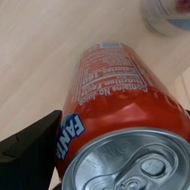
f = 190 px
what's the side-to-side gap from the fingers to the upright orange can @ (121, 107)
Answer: 4 millimeters to the left.
